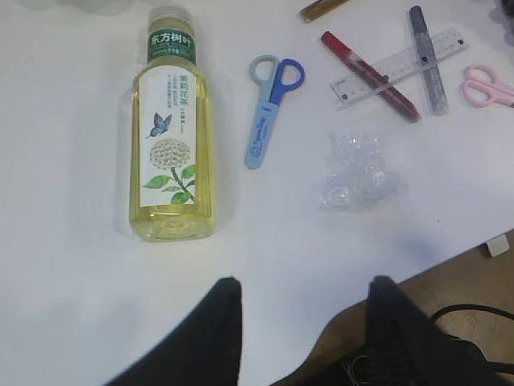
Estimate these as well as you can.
Input: Estimate depth: the bottle. Answer in m. No need to be exact.
Output: Estimated at 0.35 m.
Input: Estimate depth: the crumpled plastic sheet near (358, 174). Answer in m. No need to be exact.
Output: Estimated at 0.43 m.
Input: Estimate depth: the blue scissors. Answer in m. No need to be exact.
Output: Estimated at 0.43 m.
Input: By how much, and which way, is the bottle off to the side of the gripper? Answer in m. No need to be exact.
Output: It's 0.10 m to the left.
